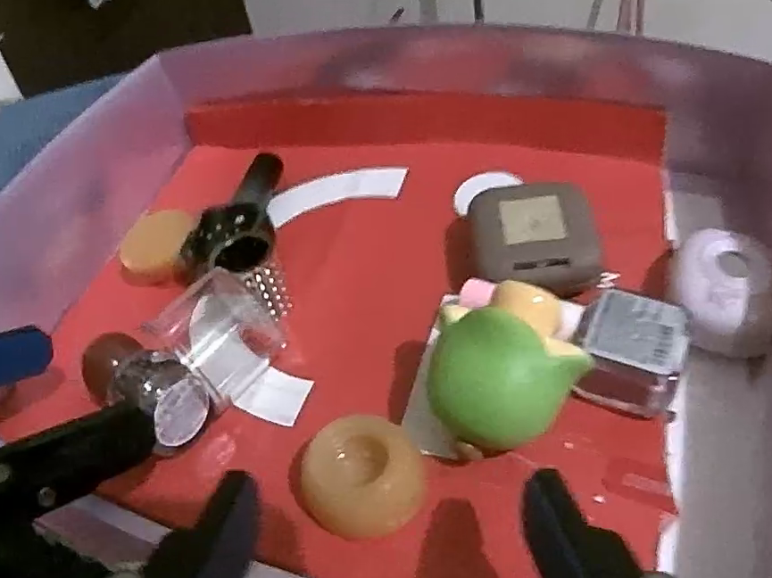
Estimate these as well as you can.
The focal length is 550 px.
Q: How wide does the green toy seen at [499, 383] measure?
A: 3.8 cm
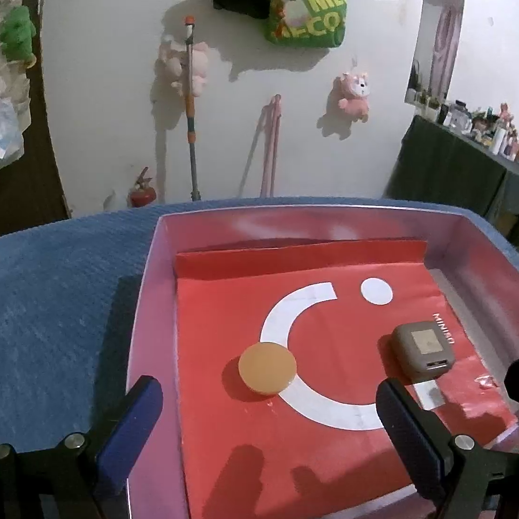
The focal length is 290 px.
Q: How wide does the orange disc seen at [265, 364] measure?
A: 3.7 cm
